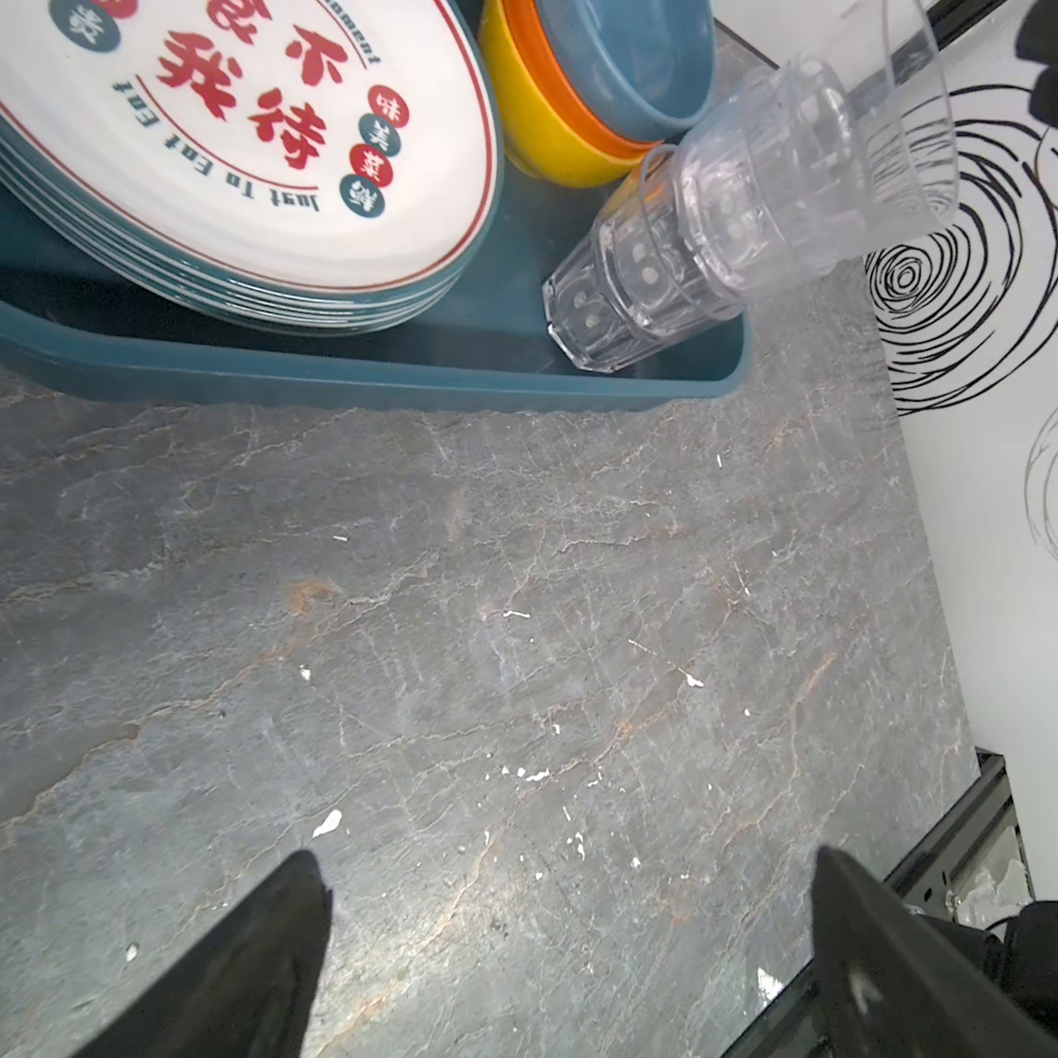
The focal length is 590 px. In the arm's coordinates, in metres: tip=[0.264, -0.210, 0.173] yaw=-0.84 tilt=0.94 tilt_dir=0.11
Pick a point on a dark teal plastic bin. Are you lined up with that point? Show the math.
Dark teal plastic bin: pixel (281, 375)
Going straight down, the gripper lands at: (286, 781)
Offset right in the picture ≈ -0.031 m
Offset up in the picture ≈ 0.114 m
Picture right, in the arm's axes = (cos(yaw), sin(yaw)) = (cos(-0.84), sin(-0.84)) = (0.667, -0.745)
Picture up, in the arm's axes = (-sin(yaw), cos(yaw)) = (0.745, 0.667)
Move = offset right × picture right + offset up × picture up = -0.031 × (0.667, -0.745) + 0.114 × (0.745, 0.667) = (0.064, 0.099) m
New position = tip + move = (0.264, -0.210) + (0.064, 0.099) = (0.328, -0.111) m
Length of the move = √(0.064² + 0.099²) = 0.118 m
Lined up (within 0.02 m)? 0.118 ≥ 0.02, so no
